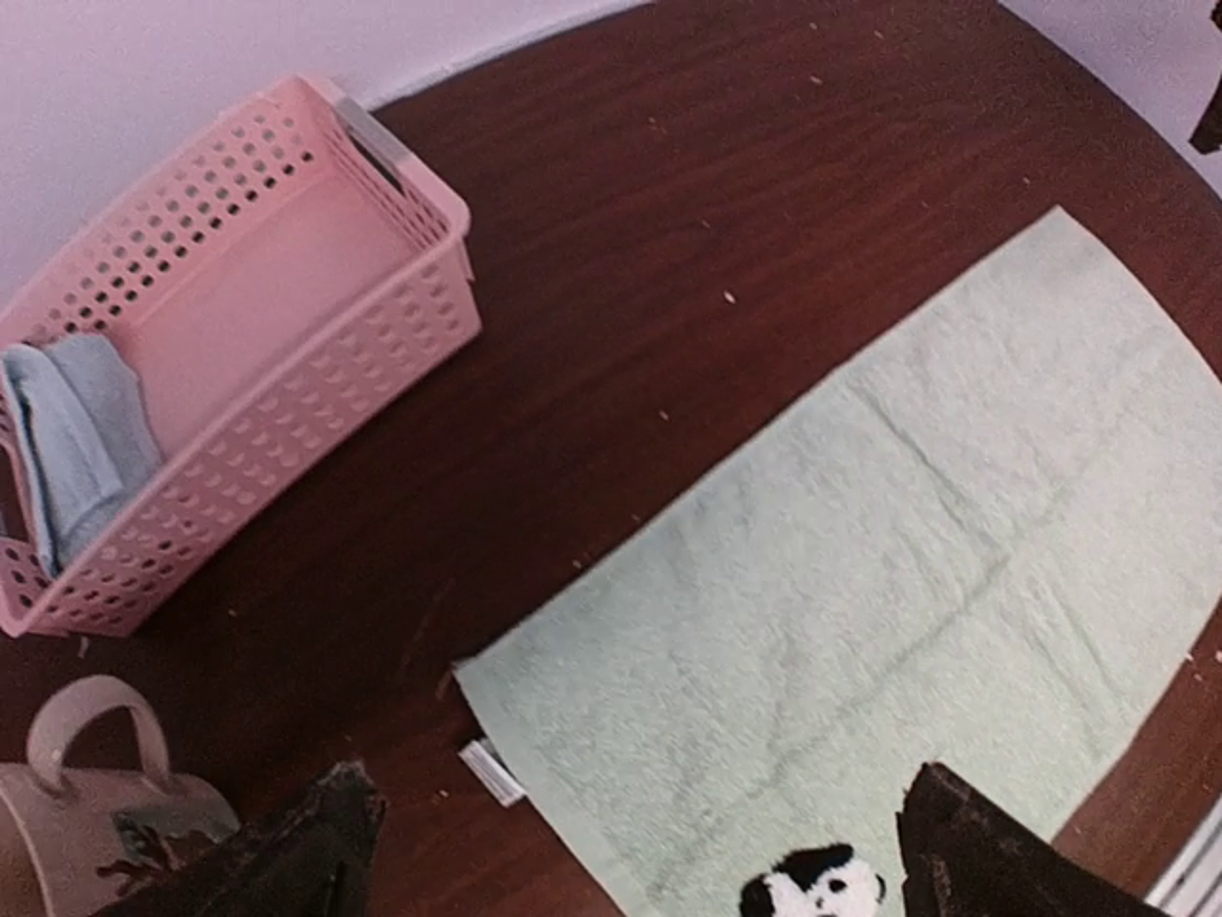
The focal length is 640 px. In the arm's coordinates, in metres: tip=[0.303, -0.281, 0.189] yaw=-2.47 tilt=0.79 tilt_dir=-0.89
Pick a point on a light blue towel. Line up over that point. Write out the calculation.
Light blue towel: at (77, 440)
Spot straight below the gripper: (637, 750)
Offset right in the picture ~ -0.291 m
Offset up in the picture ~ 0.123 m
Picture right, in the arm's axes = (cos(yaw), sin(yaw)) = (cos(-2.47), sin(-2.47)) = (-0.783, -0.622)
Picture up, in the arm's axes = (-sin(yaw), cos(yaw)) = (0.622, -0.783)
Move = offset right * picture right + offset up * picture up = -0.291 * (-0.783, -0.622) + 0.123 * (0.622, -0.783) = (0.304, 0.085) m
Target = tip + move = (0.303, -0.281) + (0.304, 0.085) = (0.607, -0.196) m
Length of the move = sqrt(0.304**2 + 0.085**2) = 0.316 m
Lined up to begin with (within 0.02 m)? 0.316 >= 0.02, so no
